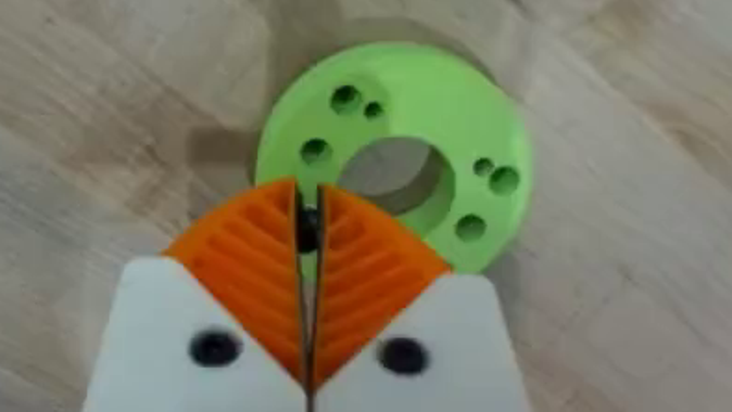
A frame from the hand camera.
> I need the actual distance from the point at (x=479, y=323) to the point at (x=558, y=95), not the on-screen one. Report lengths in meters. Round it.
0.11 meters
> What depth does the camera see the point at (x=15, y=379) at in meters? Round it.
Around 0.26 meters.
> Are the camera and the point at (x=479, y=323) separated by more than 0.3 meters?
no
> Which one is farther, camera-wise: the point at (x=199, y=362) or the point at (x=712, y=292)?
The point at (x=712, y=292) is farther.
